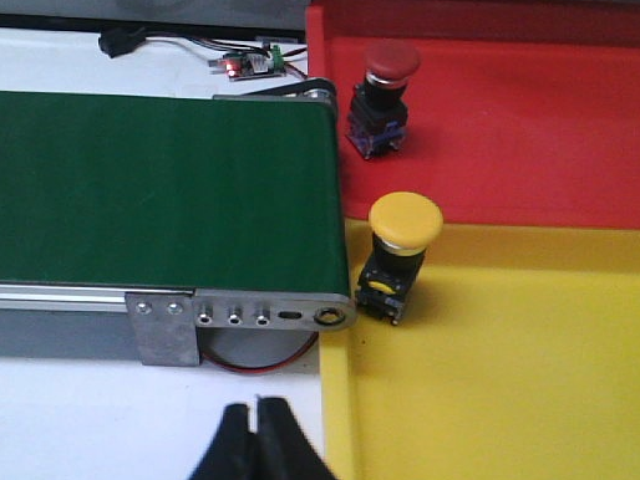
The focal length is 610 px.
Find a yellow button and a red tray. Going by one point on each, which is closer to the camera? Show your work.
Yellow button: pixel (405, 218), depth ≈ 31.8 cm
Red tray: pixel (529, 96), depth ≈ 49.7 cm
Compare the depths: 31.8 < 49.7
Closer to the camera: yellow button
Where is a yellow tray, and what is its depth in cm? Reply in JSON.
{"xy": [491, 419], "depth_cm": 33.4}
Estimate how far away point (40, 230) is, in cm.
31.8
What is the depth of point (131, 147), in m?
0.358
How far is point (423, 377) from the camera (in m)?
0.348
